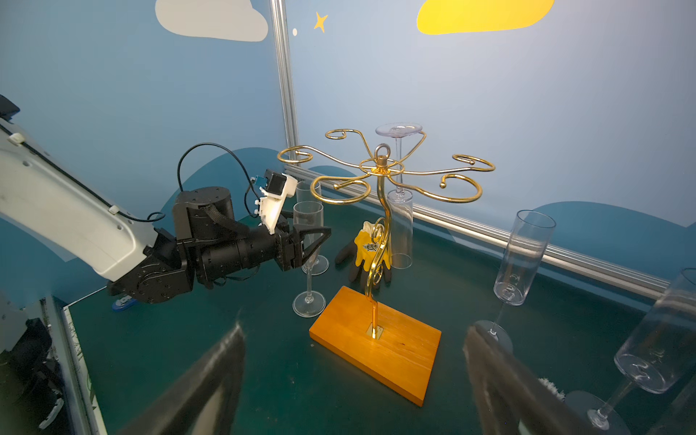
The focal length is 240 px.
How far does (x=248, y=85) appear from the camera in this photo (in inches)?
31.69

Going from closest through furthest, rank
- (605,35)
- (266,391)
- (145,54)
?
1. (266,391)
2. (605,35)
3. (145,54)

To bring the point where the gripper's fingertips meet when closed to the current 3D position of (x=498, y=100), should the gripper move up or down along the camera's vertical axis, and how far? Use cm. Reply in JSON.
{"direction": "up", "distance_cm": 25.1}

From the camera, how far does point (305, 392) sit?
1.254 ft

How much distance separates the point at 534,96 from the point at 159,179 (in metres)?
0.929

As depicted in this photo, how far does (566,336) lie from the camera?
451mm

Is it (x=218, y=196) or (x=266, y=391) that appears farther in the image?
(x=266, y=391)

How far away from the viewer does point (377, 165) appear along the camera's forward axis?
0.305 m

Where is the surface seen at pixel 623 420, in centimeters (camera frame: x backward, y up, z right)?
(-34.0, -29.2, 38.0)

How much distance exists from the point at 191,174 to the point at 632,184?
1044 millimetres

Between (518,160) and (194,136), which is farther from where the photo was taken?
(194,136)

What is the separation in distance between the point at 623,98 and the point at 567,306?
0.383 m

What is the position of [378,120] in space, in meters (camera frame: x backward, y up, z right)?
(-0.732, 0.217, 0.085)

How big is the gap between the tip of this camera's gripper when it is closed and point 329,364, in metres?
0.390

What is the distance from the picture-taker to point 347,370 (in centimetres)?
40.9

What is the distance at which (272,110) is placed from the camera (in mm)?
901

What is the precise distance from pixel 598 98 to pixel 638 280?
33.2 centimetres

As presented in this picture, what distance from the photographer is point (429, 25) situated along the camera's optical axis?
1.851ft

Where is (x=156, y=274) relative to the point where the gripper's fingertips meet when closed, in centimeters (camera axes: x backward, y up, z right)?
(-21.7, -4.1, -24.7)

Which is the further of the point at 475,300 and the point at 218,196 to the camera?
the point at 475,300

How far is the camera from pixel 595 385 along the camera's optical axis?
0.382m

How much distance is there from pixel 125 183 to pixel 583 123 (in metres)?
1.031

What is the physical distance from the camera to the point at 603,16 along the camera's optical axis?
40.6 cm

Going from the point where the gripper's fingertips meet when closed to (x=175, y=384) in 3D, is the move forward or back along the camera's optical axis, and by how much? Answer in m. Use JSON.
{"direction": "back", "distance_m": 0.029}

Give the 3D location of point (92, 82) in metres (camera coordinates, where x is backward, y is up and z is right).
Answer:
(-0.530, 0.234, -0.562)

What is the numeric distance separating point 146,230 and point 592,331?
0.752m

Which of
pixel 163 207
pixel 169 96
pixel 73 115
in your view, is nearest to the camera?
pixel 73 115
